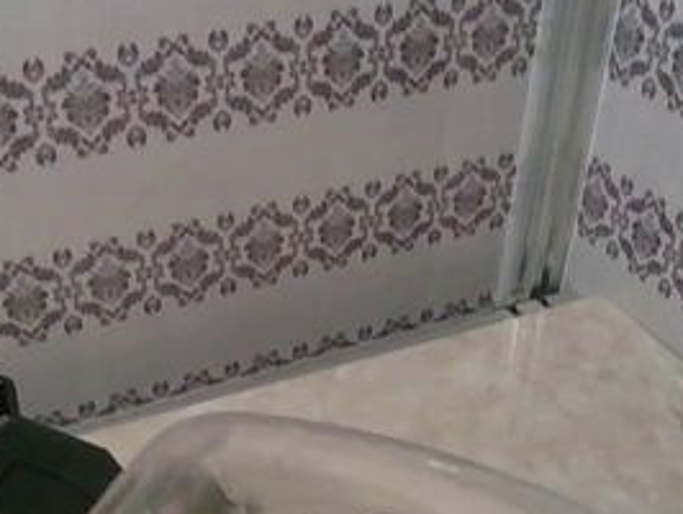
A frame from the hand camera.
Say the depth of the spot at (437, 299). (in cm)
87.0 cm

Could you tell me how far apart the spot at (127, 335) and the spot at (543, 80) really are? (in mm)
366 mm

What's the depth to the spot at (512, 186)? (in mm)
843 mm

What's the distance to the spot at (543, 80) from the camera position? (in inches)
31.2 in

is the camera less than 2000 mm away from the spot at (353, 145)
yes

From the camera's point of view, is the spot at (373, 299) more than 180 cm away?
no

